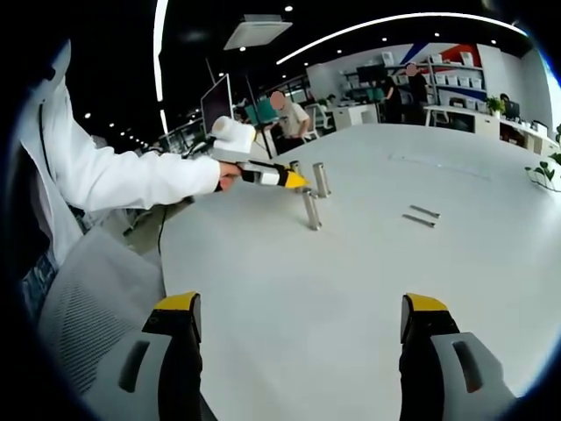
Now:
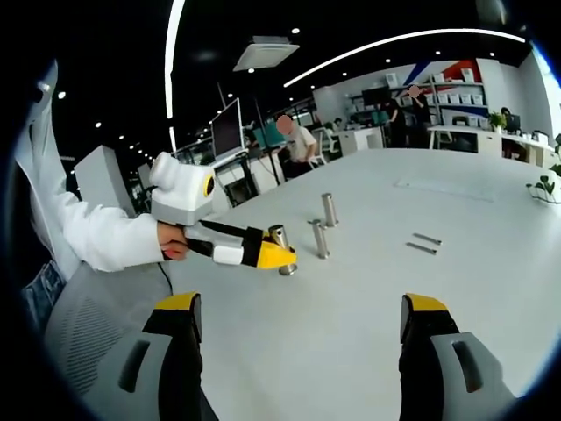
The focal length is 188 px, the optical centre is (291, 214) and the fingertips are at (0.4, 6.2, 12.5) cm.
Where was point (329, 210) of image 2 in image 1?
[320, 181]
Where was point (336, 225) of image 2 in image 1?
[328, 196]
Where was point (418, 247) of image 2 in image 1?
[415, 219]
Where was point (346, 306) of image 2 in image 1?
[340, 281]
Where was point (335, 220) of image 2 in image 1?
[327, 191]
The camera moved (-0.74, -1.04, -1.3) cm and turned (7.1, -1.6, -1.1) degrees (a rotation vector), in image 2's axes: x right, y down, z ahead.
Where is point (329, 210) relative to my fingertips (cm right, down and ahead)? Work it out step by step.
In image 1: (320, 181)
Lens distortion: small
Corrected for the turn = (320, 181) rotated by (-7.1, 1.6, 1.1) degrees = (325, 205)
Parallax in y = 205 − 210 = -5 px, too small to triangulate
Depth by eye ≈ 34.6 cm
Right of the camera = (x − centre x) × depth / focal length = (329 − 291) × 34.6 / 188 = 7.0 cm
Down from the camera = (y − centre y) × depth / focal length = (210 − 214) × 34.6 / 188 = -0.7 cm
Offset = (right, down, depth) − fingertips = (7.0, -0.7, 34.6) − (0.4, 6.2, 12.5) = (6.6, -6.9, 22.1) cm
Between the fingers? no
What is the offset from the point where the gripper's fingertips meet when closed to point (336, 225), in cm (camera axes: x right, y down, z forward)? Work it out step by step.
In image 1: (328, 196)
Lens distortion: small
Corrected for the turn = (328, 196) rotated by (-7.1, 1.6, 1.1) degrees = (333, 220)
Parallax in y = 220 − 225 = -5 px, too small to triangulate
Depth by eye ≈ 35.5 cm
Right of the camera ≈ 8.7 cm
Down from the camera ≈ 2.1 cm
Offset = (right, down, depth) − fingertips = (8.7, 2.1, 35.5) − (0.4, 6.2, 12.5) = (8.3, -4.1, 23.0) cm
Between the fingers? no
